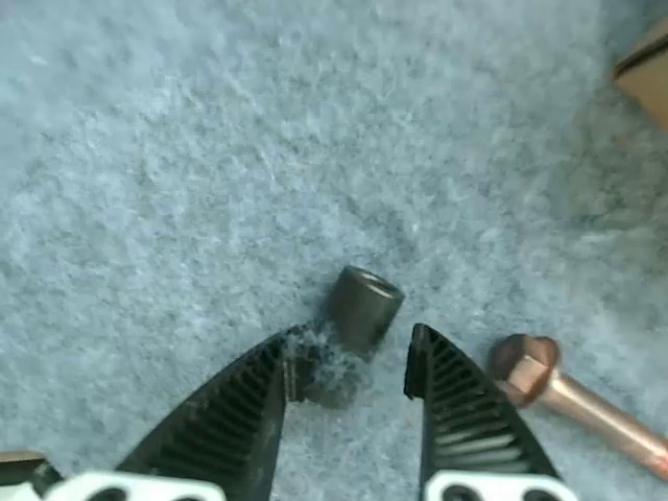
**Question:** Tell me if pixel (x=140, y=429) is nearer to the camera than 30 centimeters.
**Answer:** yes

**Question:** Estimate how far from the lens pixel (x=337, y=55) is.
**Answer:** It's roughly 12.7 centimeters from the lens.

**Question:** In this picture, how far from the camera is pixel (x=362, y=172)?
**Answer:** 12.9 centimeters.

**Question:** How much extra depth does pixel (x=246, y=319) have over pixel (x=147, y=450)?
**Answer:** Pixel (x=246, y=319) sits 5.5 centimeters further back.

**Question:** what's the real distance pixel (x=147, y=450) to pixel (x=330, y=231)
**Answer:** Just about 7.1 centimeters.

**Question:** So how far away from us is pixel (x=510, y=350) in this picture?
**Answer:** It's roughly 12.5 centimeters from the lens.

